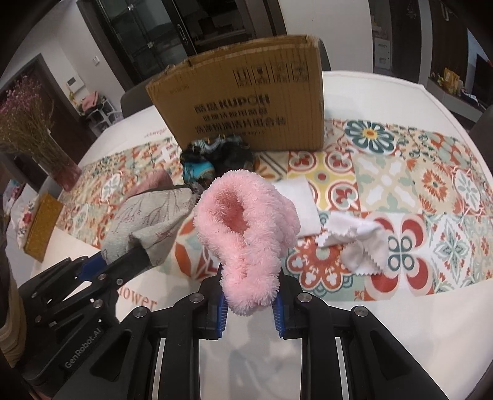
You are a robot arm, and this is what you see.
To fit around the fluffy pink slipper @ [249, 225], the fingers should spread 5 cm.
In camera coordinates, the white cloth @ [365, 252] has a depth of 15 cm.
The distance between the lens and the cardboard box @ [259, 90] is 18 cm.
